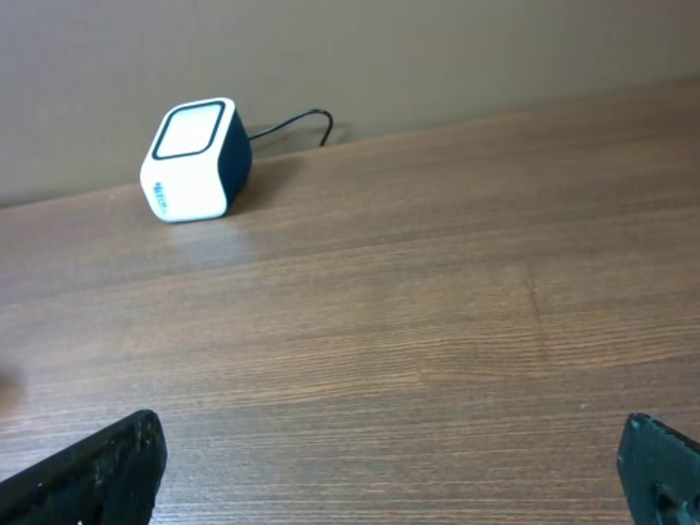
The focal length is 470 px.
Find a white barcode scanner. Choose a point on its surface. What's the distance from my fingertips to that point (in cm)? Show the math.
Where the fingertips would meet: at (391, 434), depth ~ 9.5 cm
White barcode scanner: at (197, 161), depth ~ 46.8 cm
Forward = object depth - fingertip depth = 46.8 - 9.5 = 37.3 cm
Right of the fingertips ~ -19.3 cm
Down from the fingertips ~ -13.4 cm
Straight-line distance = sqrt(forward**2 + right**2 + down**2) = sqrt(37.3**2 + (-19.3)**2 + (-13.4)**2) = 44.1 cm
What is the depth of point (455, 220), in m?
0.402
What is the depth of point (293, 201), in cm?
48.8
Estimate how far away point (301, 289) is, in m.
0.369
